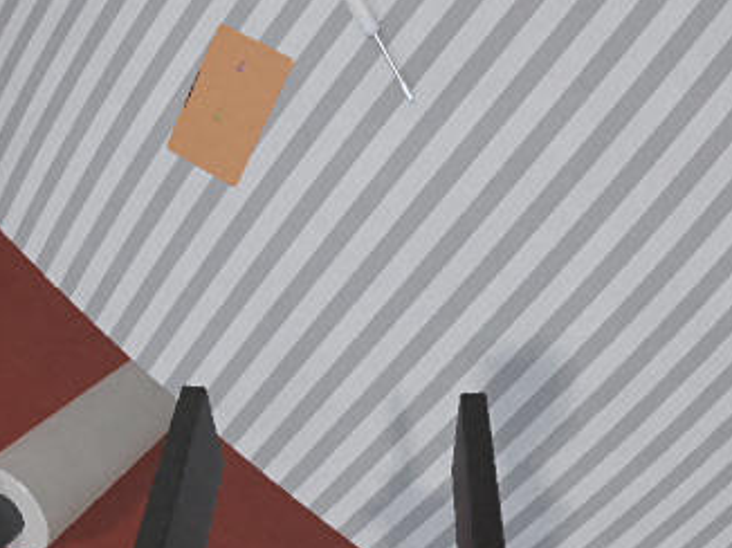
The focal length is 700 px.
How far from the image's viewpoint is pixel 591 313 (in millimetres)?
391

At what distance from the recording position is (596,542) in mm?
428

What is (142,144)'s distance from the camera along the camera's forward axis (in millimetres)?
428

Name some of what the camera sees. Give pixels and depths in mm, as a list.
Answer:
- card (227,104): 407 mm

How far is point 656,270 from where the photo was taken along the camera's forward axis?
0.376 m

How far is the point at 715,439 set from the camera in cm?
39.2

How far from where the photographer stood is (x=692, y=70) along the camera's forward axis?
343mm

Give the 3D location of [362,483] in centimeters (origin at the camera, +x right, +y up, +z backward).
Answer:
(-0.3, -14.0, -45.4)

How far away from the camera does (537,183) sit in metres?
0.379

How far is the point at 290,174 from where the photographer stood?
0.410 metres
